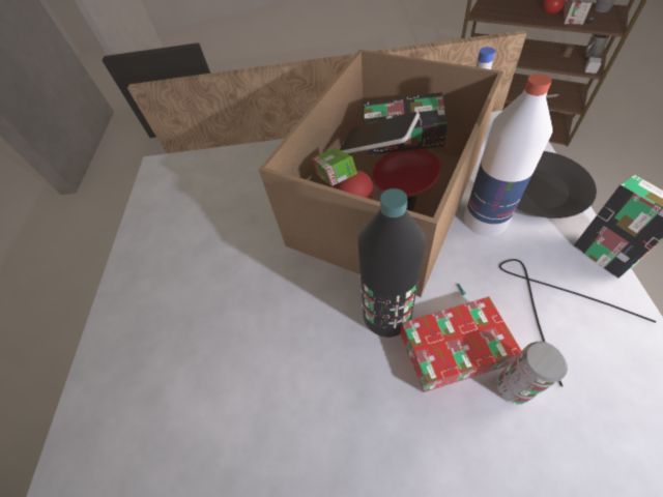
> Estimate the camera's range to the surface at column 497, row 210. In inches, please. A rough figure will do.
27 in
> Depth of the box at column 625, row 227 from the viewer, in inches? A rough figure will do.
24 in
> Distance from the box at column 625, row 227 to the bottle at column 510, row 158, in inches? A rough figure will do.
9 in
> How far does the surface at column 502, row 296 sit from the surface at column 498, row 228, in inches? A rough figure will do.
6 in
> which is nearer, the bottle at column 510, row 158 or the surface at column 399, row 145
the bottle at column 510, row 158
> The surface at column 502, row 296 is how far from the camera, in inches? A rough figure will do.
26 in
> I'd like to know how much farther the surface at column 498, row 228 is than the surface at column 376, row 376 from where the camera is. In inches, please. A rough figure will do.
5 in
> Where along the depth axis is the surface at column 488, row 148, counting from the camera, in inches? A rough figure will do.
24 in
